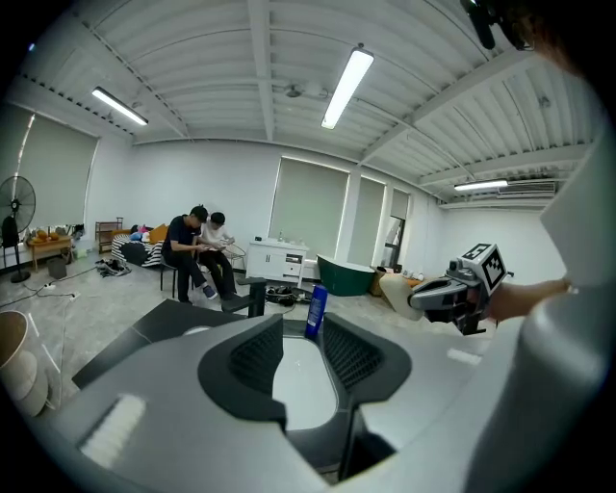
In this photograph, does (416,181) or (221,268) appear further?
(416,181)

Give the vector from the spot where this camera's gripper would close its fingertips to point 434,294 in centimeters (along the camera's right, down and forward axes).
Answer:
(20.1, 2.8, 7.3)

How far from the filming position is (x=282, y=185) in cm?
300.1

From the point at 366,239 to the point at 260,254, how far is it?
2.532 metres

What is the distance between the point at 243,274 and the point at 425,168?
476.6 centimetres

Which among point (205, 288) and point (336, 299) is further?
point (336, 299)

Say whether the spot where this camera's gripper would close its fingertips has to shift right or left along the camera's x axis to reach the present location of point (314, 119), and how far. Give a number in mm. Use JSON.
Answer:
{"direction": "right", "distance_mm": 138}

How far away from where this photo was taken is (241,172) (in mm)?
2769

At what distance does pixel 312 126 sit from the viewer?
2.215m

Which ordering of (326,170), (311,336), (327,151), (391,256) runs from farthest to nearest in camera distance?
(391,256) → (326,170) → (327,151) → (311,336)

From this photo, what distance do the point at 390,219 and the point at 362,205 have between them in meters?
1.099

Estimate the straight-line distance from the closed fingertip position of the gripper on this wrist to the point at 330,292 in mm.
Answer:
2833

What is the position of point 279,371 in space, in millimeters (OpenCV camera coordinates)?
(-72, 353, 324)

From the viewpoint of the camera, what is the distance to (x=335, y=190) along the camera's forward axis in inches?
126.01

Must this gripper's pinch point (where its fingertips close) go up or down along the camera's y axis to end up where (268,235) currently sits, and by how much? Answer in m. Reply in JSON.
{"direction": "up", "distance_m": 0.241}

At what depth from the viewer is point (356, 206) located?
3.264 meters

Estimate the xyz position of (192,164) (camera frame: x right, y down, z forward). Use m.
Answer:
(-2.557, -1.805, 2.527)

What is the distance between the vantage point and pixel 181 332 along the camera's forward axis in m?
0.345

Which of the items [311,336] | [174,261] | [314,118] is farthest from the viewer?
[314,118]

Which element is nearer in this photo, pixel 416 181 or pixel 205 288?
pixel 205 288

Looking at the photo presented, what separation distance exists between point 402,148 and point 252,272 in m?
3.704

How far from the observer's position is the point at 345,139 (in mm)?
2431

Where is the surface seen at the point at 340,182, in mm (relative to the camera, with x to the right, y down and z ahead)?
(808, -1447, 3196)

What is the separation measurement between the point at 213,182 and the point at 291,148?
185.7 centimetres

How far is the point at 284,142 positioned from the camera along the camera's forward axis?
256.8 centimetres

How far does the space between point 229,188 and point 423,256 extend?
547.8 centimetres

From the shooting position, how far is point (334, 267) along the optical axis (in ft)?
8.328
